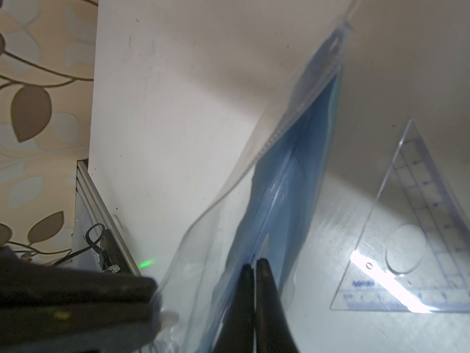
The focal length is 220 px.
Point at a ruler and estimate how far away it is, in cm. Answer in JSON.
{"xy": [418, 267], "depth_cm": 10.8}
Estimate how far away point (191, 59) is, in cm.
21.9
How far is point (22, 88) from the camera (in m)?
0.421
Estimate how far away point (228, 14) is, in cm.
18.2
